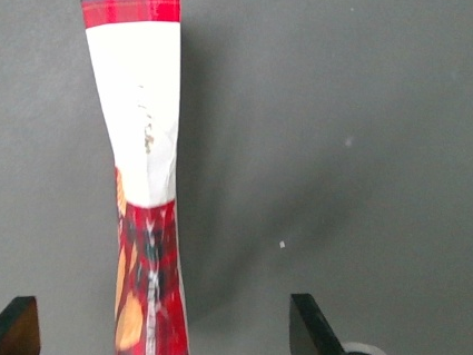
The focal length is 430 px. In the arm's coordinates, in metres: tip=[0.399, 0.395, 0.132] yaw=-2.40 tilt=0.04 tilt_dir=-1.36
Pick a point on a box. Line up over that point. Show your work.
Box: pixel (145, 222)
Going straight down, the gripper lands at: (163, 268)
Gap right in the image ≈ -0.008 m
Gap up in the image ≈ 0.022 m
Image right, in the arm's axes = (cos(yaw), sin(yaw)) = (cos(-2.40), sin(-2.40)) = (-0.737, -0.675)
Image up, in the arm's axes = (-sin(yaw), cos(yaw)) = (0.675, -0.737)
Move = gap right × image right + gap up × image up = -0.008 × (-0.737, -0.675) + 0.022 × (0.675, -0.737) = (0.021, -0.011) m
Target = tip + move = (0.399, 0.395) + (0.021, -0.011) = (0.420, 0.384) m
Distance to move = √(0.021² + (-0.011)²) = 0.024 m
Lined up before moving (within 0.02 m)? 0.024 ≥ 0.02, so no
